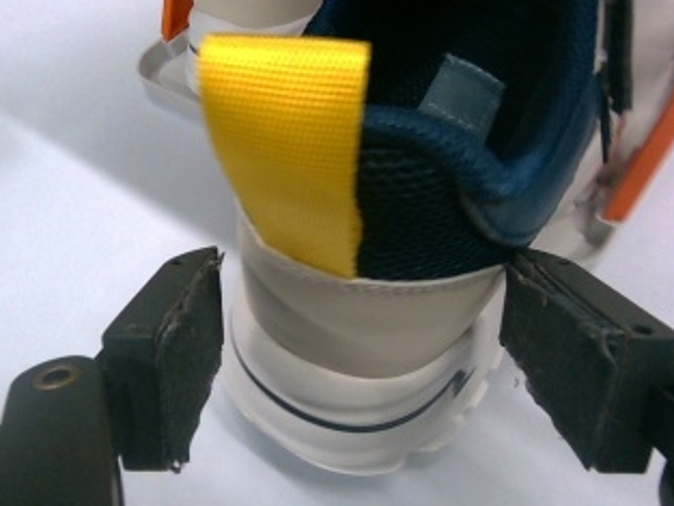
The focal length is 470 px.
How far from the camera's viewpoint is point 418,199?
0.068 meters

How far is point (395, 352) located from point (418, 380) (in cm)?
1.1

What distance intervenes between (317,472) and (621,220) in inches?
5.12

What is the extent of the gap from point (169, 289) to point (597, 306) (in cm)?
7.1

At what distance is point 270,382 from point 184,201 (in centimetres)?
12.5

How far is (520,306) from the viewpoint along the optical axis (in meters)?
0.091

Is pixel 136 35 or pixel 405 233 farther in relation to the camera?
pixel 136 35

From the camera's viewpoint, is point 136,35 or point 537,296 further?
point 136,35

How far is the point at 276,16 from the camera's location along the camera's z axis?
0.623 feet

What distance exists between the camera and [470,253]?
79 mm

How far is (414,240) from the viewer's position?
0.073 m

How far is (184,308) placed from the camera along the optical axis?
3.01 inches

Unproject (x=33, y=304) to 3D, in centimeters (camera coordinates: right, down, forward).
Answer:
(-12.4, 2.1, 18.5)

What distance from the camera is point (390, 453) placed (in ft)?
0.383

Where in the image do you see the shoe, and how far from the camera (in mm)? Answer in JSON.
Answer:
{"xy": [373, 274], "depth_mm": 78}

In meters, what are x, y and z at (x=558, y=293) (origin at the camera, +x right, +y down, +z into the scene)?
(0.038, 0.007, 0.082)

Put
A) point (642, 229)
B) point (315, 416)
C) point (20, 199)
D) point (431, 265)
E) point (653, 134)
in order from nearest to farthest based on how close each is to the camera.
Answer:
point (431, 265) < point (315, 416) < point (653, 134) < point (642, 229) < point (20, 199)

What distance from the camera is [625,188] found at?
157 mm
